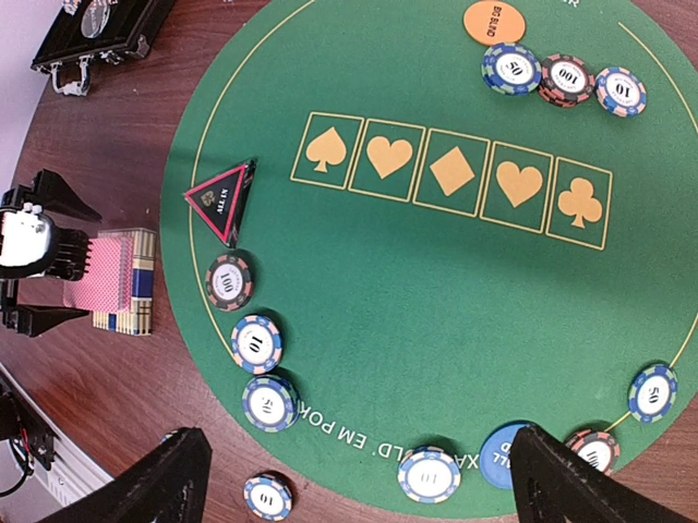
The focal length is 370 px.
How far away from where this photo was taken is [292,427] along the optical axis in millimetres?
245

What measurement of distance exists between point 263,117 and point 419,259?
0.546ft

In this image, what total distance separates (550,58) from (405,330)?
21.8 cm

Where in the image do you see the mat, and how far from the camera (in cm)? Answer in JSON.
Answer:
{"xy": [436, 294], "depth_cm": 23.0}

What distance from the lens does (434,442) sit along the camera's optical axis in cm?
22.0

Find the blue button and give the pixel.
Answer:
(507, 452)

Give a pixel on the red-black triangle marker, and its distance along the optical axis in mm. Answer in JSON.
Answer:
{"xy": [224, 198], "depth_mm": 264}

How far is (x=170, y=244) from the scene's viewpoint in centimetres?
28.6

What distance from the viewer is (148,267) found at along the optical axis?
0.936 feet

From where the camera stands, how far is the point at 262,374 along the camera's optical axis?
0.250 metres

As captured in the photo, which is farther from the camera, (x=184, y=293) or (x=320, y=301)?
(x=184, y=293)

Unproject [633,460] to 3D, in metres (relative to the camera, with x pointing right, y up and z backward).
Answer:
(0.198, -0.143, -0.183)

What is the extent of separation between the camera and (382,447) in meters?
0.228

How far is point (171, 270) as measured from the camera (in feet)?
0.930

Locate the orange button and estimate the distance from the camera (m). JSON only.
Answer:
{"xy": [493, 22], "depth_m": 0.234}

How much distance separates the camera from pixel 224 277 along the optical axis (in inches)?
10.13

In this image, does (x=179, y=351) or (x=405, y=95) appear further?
(x=179, y=351)

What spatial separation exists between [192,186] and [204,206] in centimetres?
3.3

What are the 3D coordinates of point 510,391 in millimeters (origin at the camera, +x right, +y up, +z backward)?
(100, -85, -212)

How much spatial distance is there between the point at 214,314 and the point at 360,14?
10.73 inches

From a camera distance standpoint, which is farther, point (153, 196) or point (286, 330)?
point (153, 196)
